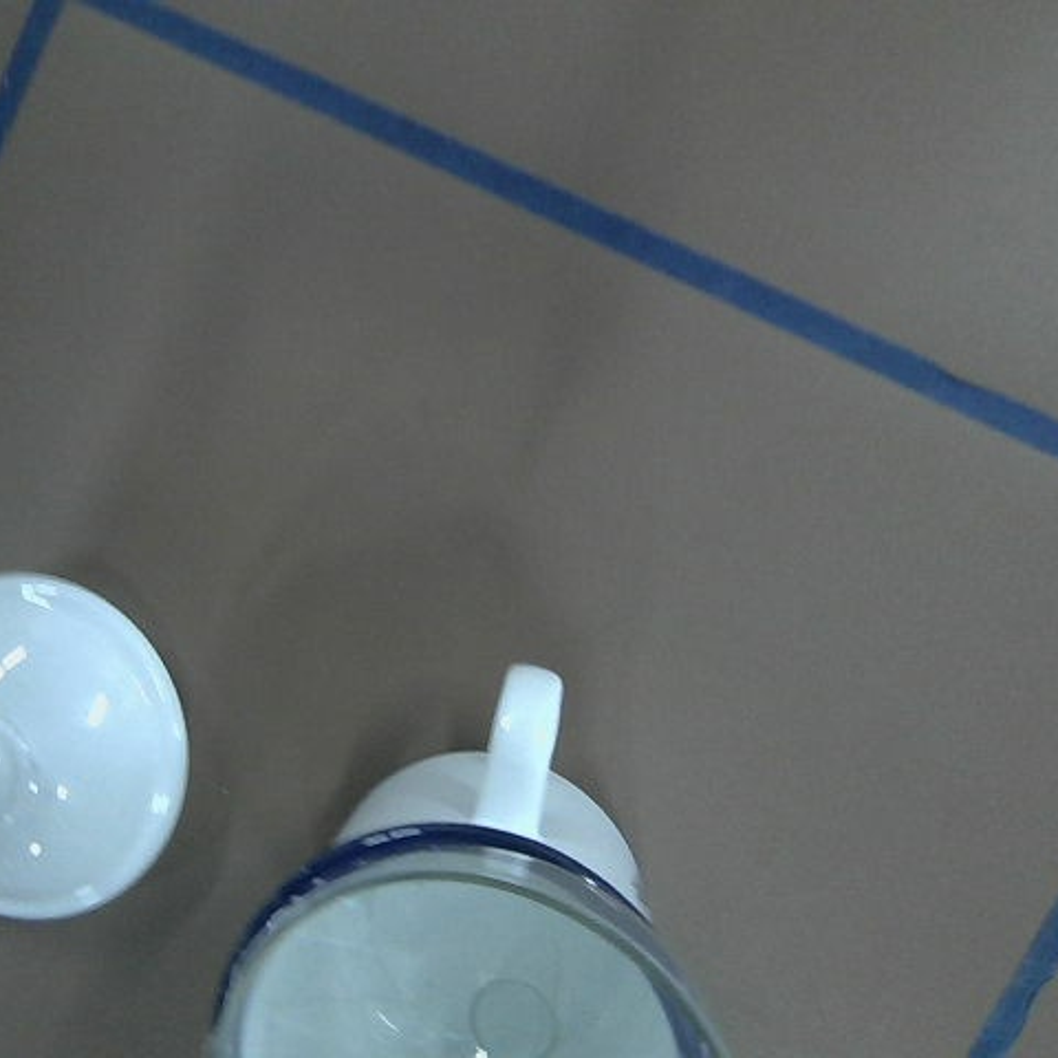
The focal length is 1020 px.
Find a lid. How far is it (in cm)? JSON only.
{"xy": [25, 728], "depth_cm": 31.6}
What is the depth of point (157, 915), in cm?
33.6
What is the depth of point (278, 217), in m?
0.322
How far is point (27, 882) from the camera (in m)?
0.320
